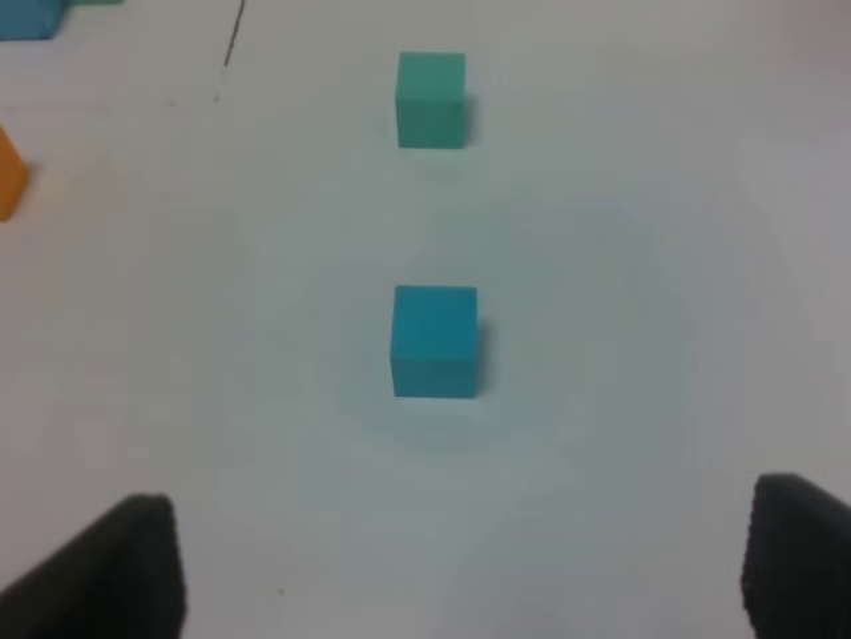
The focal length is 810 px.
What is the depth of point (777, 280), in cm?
44.7
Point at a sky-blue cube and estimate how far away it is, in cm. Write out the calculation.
Position in the image: (435, 341)
Edge pixels: (434, 286), (434, 397)
Size in the image = 397 - 286 = 111 px
True size ~ 5.5 cm
Distance from the camera = focal length * true size / size in the image = 810 * 5.5 / 111 = 40.1 cm
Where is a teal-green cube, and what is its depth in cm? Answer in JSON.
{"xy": [431, 99], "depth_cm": 47.5}
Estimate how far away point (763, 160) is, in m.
0.500
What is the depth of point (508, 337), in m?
0.425
